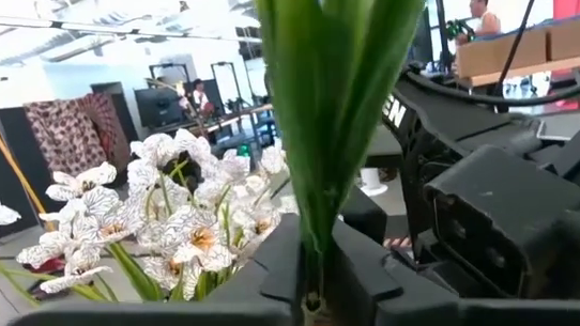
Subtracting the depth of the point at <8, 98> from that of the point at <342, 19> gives -4.629 m.
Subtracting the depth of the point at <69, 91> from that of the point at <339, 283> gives -4.857 m.
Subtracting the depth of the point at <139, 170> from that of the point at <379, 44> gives -0.138 m.
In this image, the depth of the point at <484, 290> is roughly 0.153 m.
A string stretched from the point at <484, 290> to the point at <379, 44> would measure 0.133 m.
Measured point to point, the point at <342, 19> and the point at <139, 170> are 0.176 m apart.
